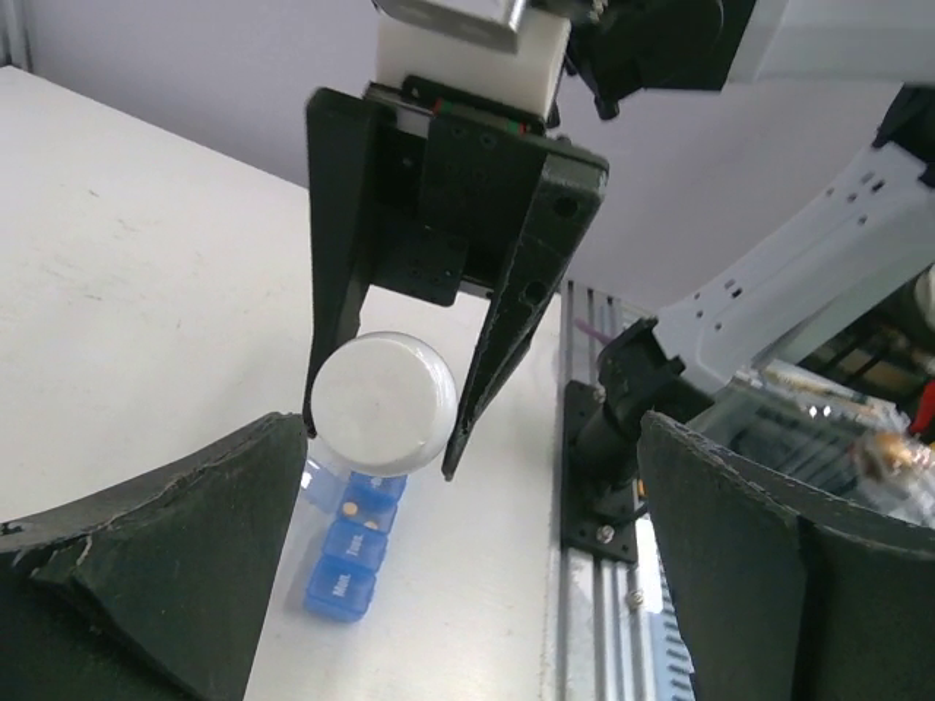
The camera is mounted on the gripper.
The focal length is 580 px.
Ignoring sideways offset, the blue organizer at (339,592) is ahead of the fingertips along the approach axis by 2.9 centimeters.
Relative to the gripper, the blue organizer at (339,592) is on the left.
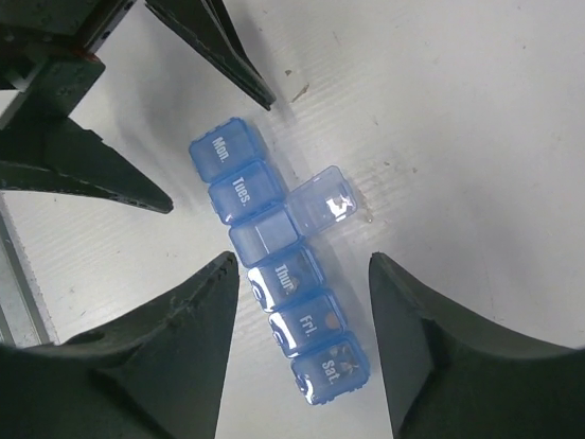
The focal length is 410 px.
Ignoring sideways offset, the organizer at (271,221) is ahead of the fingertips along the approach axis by 6.8 centimeters.
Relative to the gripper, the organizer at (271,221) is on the left.
